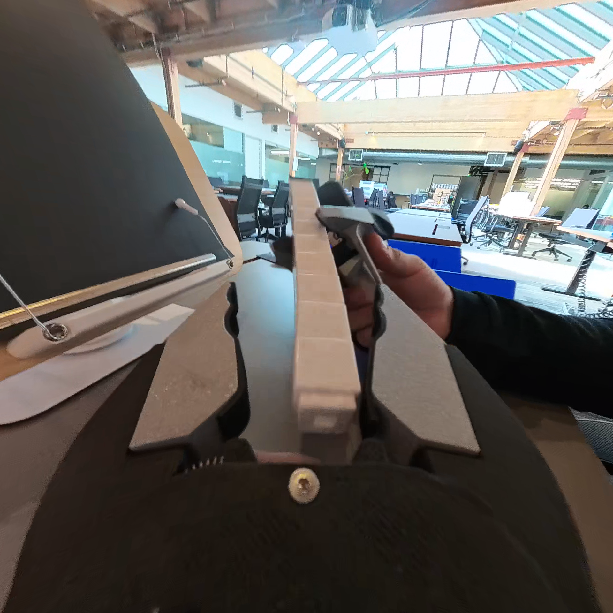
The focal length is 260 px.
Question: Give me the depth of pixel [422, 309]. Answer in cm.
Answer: 24.4

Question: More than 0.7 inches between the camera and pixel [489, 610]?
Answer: yes

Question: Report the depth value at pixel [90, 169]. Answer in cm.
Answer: 22.6

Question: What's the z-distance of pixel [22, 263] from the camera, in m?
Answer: 0.168

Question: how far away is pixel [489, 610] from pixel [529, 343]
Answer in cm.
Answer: 29.4

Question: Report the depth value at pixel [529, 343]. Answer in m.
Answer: 0.256

